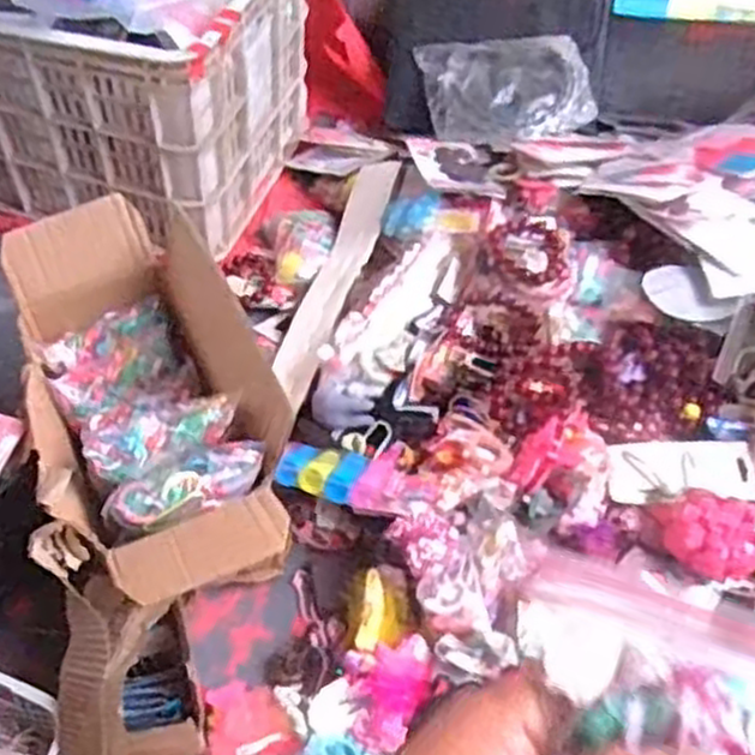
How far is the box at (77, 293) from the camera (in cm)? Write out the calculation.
Endpoints: (110, 194), (172, 600)
Actual span ~ 36.6 cm
Span in pixels = sqrt((172 - 110)**2 + (600 - 194)**2) = 411 px
Focal length ~ 900 px
Depth = focal length * actual span / span in pixels = 900 * 36.6 / 411 = 80.1 cm
